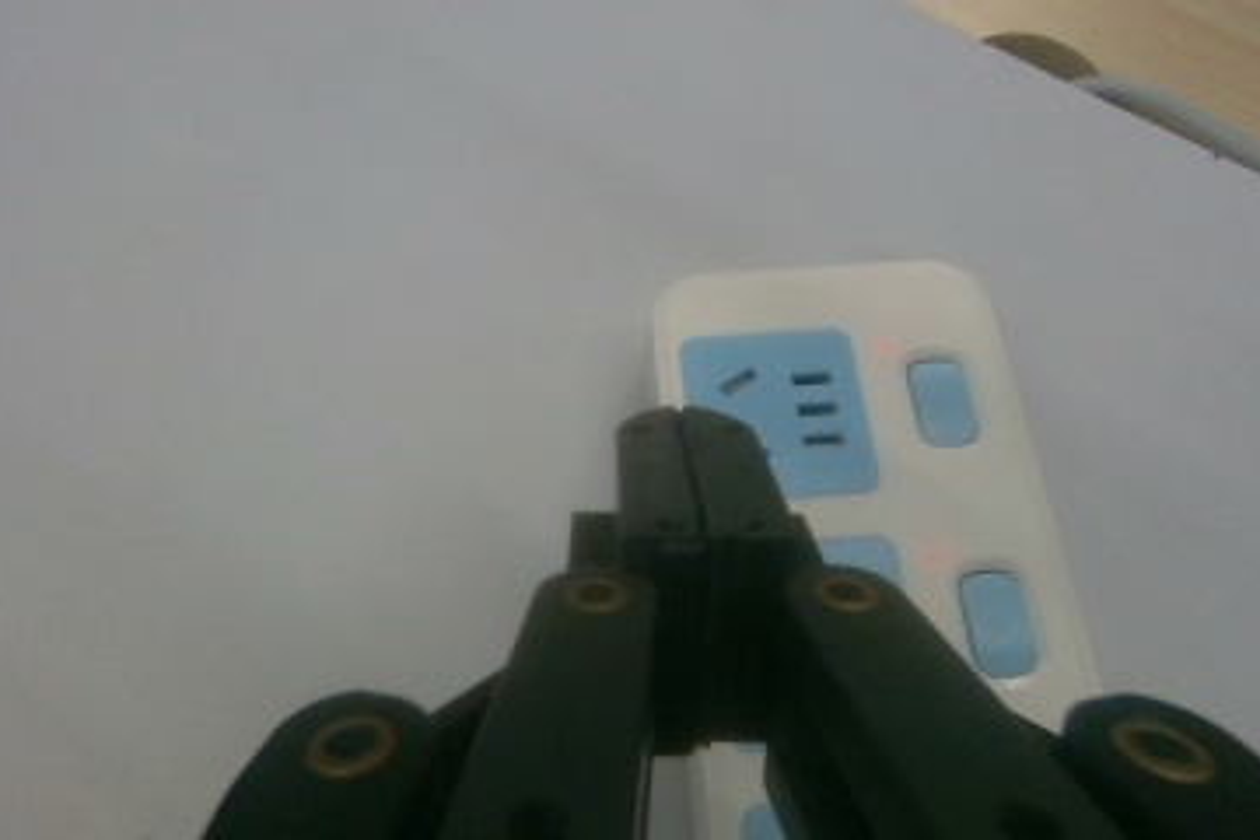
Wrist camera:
Query: Which image direction, right or left, takes a centred tool toward the power strip?
Result: right
Query: From the viewpoint of someone looking out from the camera, is the blue rocker switch on their right or left?
Result: right
